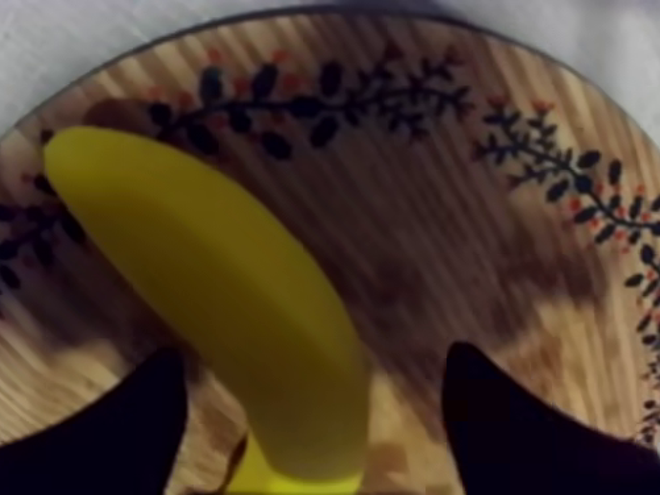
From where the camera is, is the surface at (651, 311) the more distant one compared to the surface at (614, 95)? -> Yes.
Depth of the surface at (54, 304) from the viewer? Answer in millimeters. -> 117 mm.
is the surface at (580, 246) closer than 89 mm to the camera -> No.
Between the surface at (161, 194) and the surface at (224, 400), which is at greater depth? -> The surface at (224, 400).
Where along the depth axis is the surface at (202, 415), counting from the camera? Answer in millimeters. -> 146 mm.
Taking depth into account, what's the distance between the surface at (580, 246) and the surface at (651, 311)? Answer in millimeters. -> 47 mm.
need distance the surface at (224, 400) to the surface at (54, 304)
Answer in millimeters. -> 57 mm.
